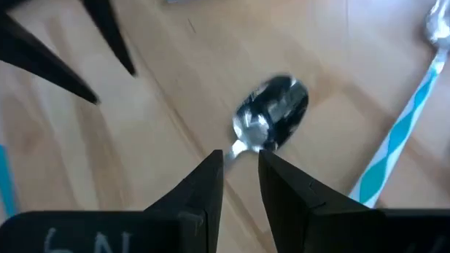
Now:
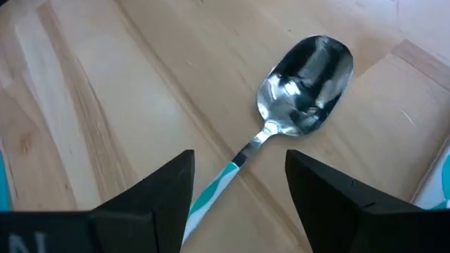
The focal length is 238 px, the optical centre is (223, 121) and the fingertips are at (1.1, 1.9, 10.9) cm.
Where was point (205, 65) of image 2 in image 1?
[193, 88]
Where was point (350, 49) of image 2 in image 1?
[308, 88]
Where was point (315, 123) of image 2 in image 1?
[277, 144]
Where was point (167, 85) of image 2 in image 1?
[160, 102]
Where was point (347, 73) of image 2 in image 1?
[304, 107]
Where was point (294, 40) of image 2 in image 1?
[266, 73]
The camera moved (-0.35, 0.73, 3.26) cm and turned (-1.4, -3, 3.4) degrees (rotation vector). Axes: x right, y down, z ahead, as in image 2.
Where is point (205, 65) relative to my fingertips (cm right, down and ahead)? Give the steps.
Match in image 1: (193, 88)
Lens distortion: small
With the camera's turn undone = (193, 88) rotated by (1.4, 3, -3.4) degrees = (203, 84)
Shift in y = 84 - 65 = 19 px
Pixels from centre = 84 - 121 = -37 px
Depth = (focal length · move down - pixels from centre · move ahead) / shift = (238 · 0.73 - (-37) · 3.26) / 19 = (173.74 - (-120.62)) / 19 = 294.36 / 19 = 15.5 cm
Right of the camera = (x - centre x) · depth / focal length = (205 - 223) · 15.5 / 238 = -1.2 cm
Down from the camera = (y - centre y) · depth / focal length = (65 - 121) · 15.5 / 238 = -3.6 cm
Offset = (right, down, depth) - fingertips = (-1.2, -3.6, 15.5) - (1.1, 1.9, 10.9) = (-2.3, -5.5, 4.6) cm
Between the fingers? no
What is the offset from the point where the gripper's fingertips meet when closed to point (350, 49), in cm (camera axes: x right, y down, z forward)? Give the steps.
Match in image 1: (308, 88)
Lens distortion: small
With the camera's turn undone = (308, 88) rotated by (1.4, 3, -3.4) degrees = (320, 76)
Shift in x = 320 - 350 = -30 px
Pixels from centre = 320 - 223 = 97 px
Depth = (focal length · move right - pixels from centre · move ahead) / shift = (238 · (-0.35) - 97 · 3.26) / (-30) = (-83.3 - 316.22) / (-30) = -399.52 / (-30) = 13.3 cm
Right of the camera = (x - centre x) · depth / focal length = (350 - 223) · 13.3 / 238 = 7.1 cm
Down from the camera = (y - centre y) · depth / focal length = (49 - 121) · 13.3 / 238 = -4.0 cm
Offset = (right, down, depth) - fingertips = (7.1, -4.0, 13.3) - (1.1, 1.9, 10.9) = (6.0, -5.9, 2.4) cm
Between the fingers? no
